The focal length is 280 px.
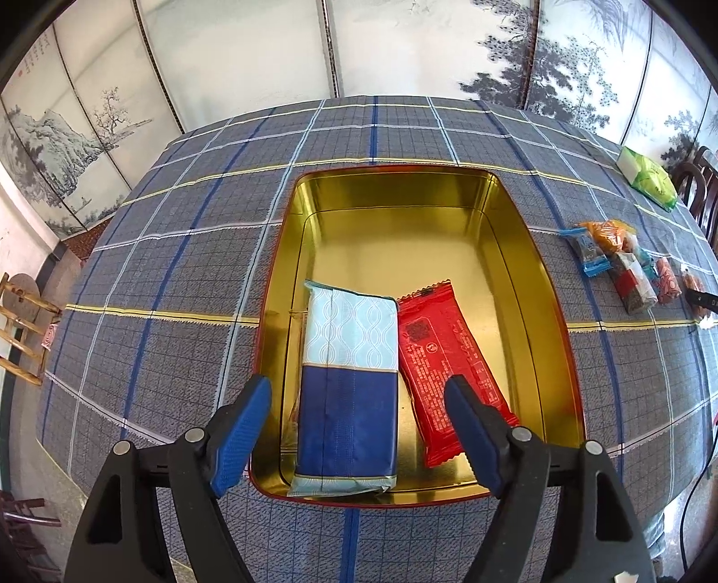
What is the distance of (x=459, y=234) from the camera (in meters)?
0.237

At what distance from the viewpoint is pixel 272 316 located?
162 millimetres

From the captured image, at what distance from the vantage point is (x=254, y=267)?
0.771 ft

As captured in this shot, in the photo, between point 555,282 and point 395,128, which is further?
point 395,128

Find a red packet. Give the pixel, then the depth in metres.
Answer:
(445, 355), 0.164 metres

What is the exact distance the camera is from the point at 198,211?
0.296 metres

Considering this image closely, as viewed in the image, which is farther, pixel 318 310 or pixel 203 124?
pixel 203 124

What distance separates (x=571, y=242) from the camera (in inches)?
8.69

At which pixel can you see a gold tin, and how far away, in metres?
(531, 252), 0.167 metres

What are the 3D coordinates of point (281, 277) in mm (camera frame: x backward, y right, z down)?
(-180, -52, -10)

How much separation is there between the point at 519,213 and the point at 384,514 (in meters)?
0.225

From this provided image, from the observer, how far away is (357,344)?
15.3cm

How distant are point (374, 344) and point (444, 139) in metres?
0.331

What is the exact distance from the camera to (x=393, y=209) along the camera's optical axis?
25.7 cm

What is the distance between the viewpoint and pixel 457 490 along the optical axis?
0.123 metres

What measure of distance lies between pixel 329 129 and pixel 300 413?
39.9cm

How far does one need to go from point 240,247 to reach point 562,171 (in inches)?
17.27

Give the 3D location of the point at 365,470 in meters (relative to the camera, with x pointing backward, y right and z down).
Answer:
(-0.119, 0.003, 0.090)
